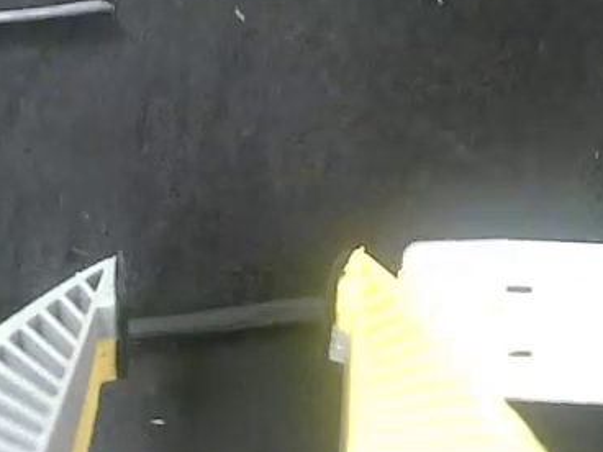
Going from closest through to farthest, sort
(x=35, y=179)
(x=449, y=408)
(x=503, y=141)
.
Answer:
1. (x=449, y=408)
2. (x=35, y=179)
3. (x=503, y=141)

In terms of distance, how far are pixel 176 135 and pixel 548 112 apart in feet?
0.27

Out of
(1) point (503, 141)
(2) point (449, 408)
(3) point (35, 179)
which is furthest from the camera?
(1) point (503, 141)

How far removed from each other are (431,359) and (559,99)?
9.0 cm

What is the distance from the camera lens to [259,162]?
15.7 centimetres

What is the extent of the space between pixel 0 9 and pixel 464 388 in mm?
114

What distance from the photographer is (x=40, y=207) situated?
147 millimetres

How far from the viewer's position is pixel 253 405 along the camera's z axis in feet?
0.51

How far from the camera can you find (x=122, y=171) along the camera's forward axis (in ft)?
0.49

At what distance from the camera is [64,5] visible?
0.15m

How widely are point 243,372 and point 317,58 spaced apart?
0.223ft

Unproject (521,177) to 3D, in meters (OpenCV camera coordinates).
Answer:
(0.047, -0.011, 0.170)

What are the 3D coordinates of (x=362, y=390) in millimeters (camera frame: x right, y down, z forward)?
(8, 21, 98)

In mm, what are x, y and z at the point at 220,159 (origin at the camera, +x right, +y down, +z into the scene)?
(-17, -14, 155)

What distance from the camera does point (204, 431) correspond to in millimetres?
153

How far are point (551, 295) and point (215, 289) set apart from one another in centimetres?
6.5

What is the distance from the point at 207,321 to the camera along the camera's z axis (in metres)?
0.15

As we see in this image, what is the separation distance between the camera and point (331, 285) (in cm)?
15.9

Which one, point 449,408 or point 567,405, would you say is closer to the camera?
point 449,408

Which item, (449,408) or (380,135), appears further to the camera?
(380,135)

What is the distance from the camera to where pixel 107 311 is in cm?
10.9

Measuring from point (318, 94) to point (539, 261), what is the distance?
0.179ft

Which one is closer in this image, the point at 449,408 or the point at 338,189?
the point at 449,408
